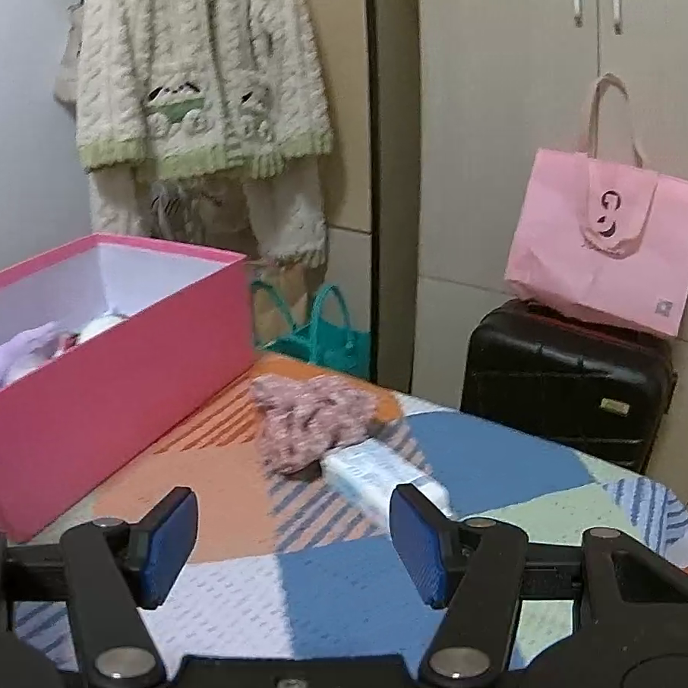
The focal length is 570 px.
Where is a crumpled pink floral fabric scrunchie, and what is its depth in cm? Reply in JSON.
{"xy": [311, 417], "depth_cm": 38.7}
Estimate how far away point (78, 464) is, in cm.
36.6
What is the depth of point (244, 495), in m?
0.378
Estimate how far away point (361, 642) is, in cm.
27.0
